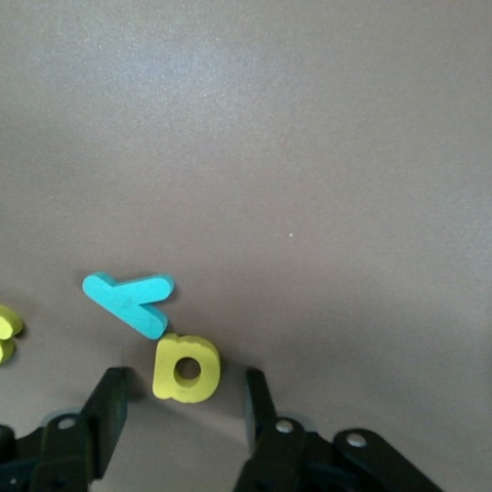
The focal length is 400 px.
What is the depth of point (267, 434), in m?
0.112
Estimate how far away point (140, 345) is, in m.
0.157
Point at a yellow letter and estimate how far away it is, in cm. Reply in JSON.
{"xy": [170, 384], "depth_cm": 15.0}
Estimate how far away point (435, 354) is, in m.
0.149
